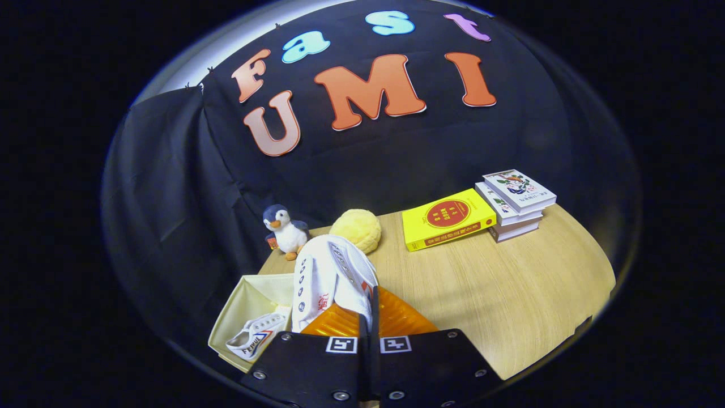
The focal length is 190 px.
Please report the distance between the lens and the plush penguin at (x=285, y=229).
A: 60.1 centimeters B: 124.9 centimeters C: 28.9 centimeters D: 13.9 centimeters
A: 60.1 centimeters
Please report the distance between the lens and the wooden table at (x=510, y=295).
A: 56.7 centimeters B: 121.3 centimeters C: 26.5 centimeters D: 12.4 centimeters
C: 26.5 centimeters
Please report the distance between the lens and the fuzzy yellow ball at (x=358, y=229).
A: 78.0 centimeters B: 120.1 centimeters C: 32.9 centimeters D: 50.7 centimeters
D: 50.7 centimeters
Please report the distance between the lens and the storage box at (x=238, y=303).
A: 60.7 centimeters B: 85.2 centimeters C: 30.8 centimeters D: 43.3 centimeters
C: 30.8 centimeters
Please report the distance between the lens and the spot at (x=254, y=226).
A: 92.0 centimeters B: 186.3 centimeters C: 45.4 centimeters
A: 92.0 centimeters
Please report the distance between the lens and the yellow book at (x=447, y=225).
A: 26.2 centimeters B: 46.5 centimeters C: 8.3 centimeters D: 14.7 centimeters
B: 46.5 centimeters
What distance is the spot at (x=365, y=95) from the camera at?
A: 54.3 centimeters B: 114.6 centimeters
A: 54.3 centimeters
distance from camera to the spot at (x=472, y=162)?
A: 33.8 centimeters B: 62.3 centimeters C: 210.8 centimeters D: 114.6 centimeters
B: 62.3 centimeters
